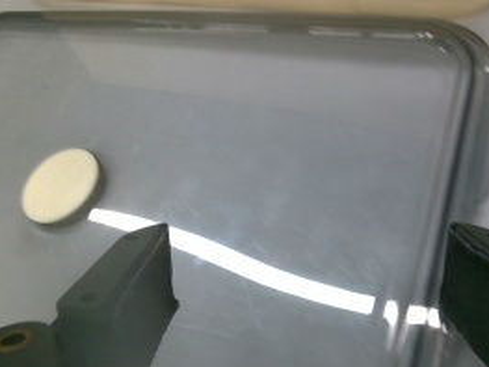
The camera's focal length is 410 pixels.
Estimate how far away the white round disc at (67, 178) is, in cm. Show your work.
Physical size ~ 3.5 cm
Edges: (29, 217), (91, 155)
Apparent size = sqrt((91 - 29)**2 + (217 - 155)**2) = 88 px
Distance = focal length * physical size / apparent size = 410 * 3.5 / 88 = 16.3 cm
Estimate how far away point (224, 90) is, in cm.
17.3
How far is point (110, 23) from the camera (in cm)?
21.6
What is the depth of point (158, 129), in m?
0.171
